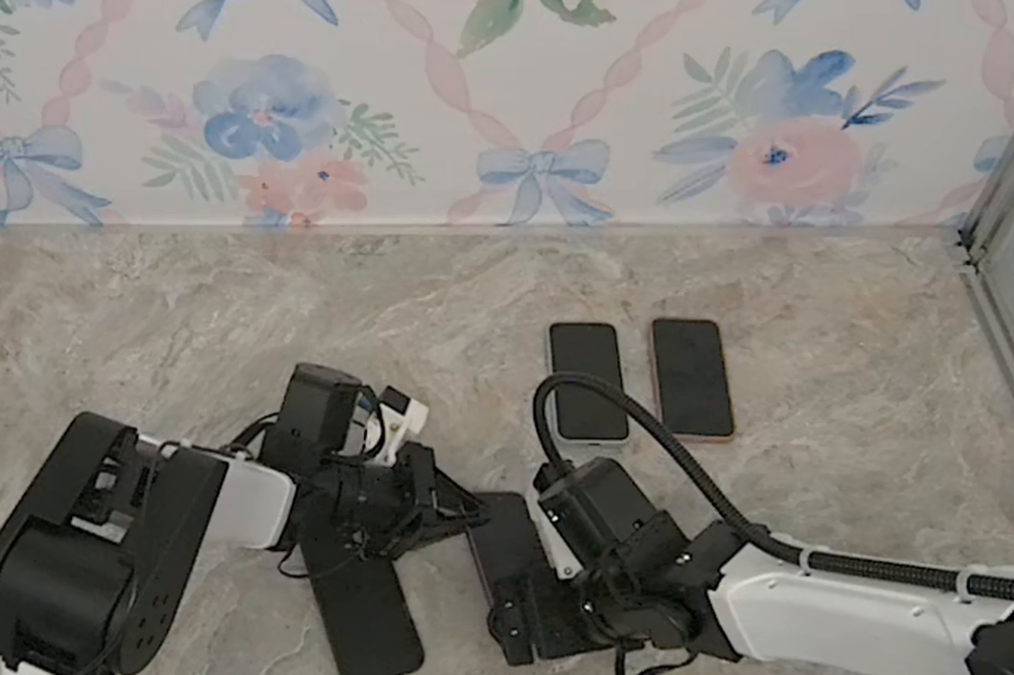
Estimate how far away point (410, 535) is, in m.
0.934
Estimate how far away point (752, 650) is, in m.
0.649
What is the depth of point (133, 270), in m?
1.204
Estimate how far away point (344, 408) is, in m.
0.893
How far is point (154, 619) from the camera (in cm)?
55.9
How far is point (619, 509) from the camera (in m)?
0.740
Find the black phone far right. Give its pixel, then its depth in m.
(693, 400), 1.086 m
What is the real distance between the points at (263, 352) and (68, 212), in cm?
30.9
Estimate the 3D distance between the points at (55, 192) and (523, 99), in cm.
52.7
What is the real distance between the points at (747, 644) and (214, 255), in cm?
75.1
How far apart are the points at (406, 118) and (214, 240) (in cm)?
25.7
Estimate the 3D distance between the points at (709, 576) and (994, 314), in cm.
75.5
